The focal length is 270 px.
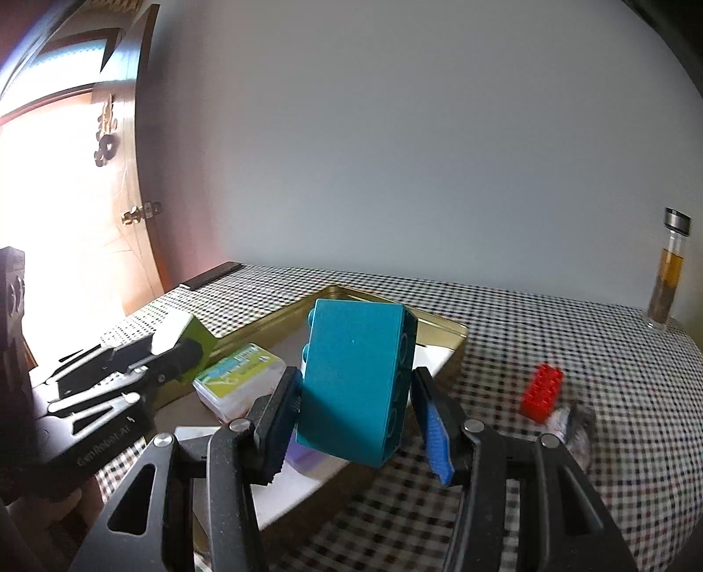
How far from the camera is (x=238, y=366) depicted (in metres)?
0.221

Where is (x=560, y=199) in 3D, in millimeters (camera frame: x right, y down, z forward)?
(341, -170, 326)

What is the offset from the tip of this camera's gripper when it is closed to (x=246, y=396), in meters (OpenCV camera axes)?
(-0.090, 0.040, 0.071)

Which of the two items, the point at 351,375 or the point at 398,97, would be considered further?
the point at 398,97

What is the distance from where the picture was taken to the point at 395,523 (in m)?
0.133

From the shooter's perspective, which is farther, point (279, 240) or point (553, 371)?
point (279, 240)

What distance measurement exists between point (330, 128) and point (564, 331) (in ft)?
1.757

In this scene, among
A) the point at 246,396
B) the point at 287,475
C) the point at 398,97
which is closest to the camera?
the point at 287,475

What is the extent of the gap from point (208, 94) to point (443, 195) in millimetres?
701

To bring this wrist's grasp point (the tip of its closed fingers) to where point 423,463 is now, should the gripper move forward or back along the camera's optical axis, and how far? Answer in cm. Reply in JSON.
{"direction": "forward", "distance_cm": 4.7}

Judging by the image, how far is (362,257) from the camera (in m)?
0.542

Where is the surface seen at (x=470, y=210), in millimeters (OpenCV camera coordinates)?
(197, -157, 410)

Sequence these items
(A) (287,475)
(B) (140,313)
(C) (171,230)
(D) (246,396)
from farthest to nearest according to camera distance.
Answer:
(C) (171,230) → (B) (140,313) → (D) (246,396) → (A) (287,475)

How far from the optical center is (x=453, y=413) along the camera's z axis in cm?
8.2

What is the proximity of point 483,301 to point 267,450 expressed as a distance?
15.99 inches

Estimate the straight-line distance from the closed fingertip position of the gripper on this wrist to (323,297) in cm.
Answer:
23.1

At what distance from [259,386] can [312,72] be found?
0.571m

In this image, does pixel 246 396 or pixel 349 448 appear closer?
pixel 349 448

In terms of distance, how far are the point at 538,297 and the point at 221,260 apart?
2.670 ft

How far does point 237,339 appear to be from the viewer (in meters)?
0.275

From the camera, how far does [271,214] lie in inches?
23.32

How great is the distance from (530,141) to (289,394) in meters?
0.477

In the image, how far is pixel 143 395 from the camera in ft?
0.314

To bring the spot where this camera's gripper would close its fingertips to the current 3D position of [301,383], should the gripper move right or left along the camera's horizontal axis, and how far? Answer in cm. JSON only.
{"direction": "left", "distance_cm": 2.3}

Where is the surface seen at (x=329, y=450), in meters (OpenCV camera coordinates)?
(-0.010, 0.058, 0.095)

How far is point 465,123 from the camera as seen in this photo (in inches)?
13.62

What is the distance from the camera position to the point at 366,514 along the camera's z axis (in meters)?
0.142
